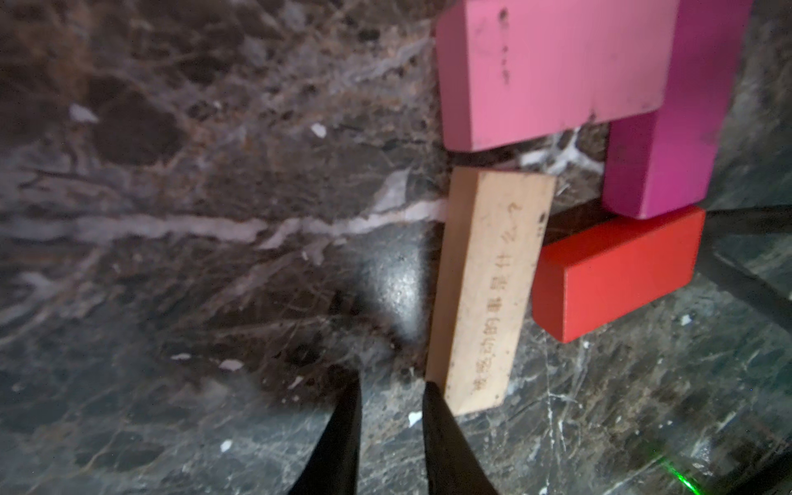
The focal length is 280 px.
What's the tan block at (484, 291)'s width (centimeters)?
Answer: about 2.8 cm
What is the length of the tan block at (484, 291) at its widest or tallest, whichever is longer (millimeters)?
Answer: about 74 mm
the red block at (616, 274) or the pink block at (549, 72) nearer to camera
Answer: the pink block
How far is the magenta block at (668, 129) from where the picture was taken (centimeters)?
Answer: about 8.1 cm
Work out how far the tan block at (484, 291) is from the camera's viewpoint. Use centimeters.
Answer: about 8.0 cm
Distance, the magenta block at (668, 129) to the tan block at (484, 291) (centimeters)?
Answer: about 7.0 cm
